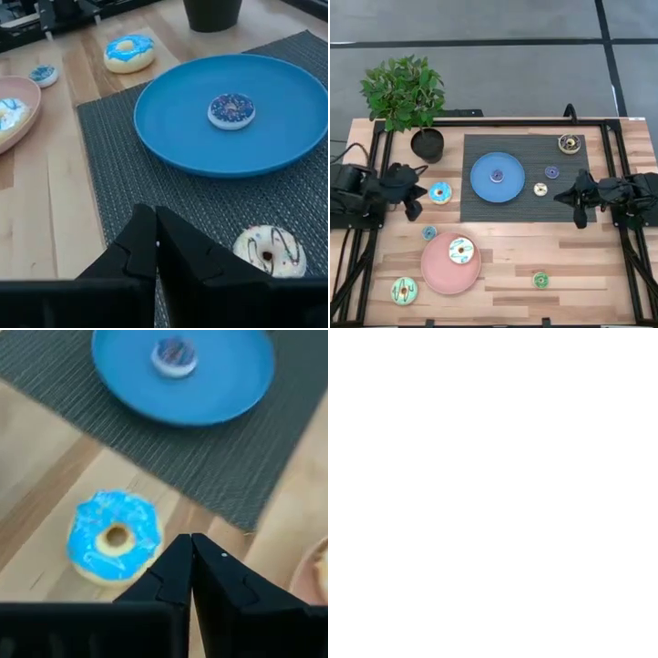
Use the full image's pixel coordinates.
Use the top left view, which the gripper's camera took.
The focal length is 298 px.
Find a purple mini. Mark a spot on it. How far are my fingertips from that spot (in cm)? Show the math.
Where the fingertips would meet: pixel (156, 218), depth ≈ 10.9 cm
Purple mini: pixel (232, 109), depth ≈ 32.3 cm
Forward = object depth - fingertip depth = 32.3 - 10.9 = 21.4 cm
Right of the fingertips ≈ 10.3 cm
Down from the fingertips ≈ -8.2 cm
Straight-line distance = √(forward² + right² + down²) = √(21.4² + 10.3² + (-8.2)²) = 25.1 cm
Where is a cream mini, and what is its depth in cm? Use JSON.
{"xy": [271, 250], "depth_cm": 21.9}
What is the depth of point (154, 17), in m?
0.58
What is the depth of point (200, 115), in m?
0.34
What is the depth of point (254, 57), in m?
0.36
